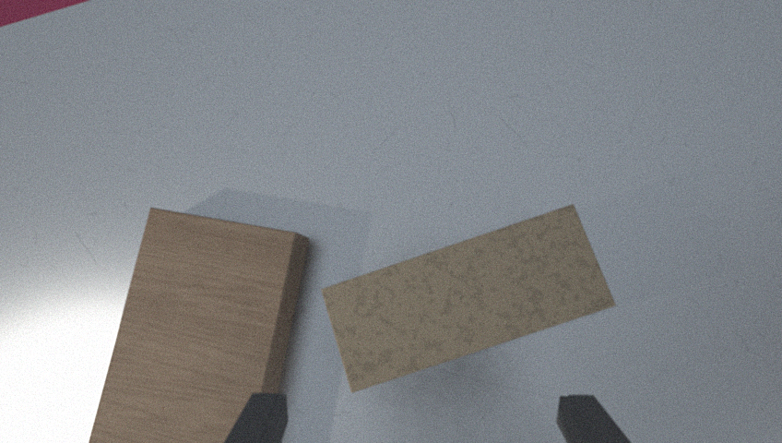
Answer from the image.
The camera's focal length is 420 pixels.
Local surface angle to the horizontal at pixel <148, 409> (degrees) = 0°
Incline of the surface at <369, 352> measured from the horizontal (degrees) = 0°
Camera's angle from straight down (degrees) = 10°
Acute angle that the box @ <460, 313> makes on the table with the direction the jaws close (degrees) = 19°
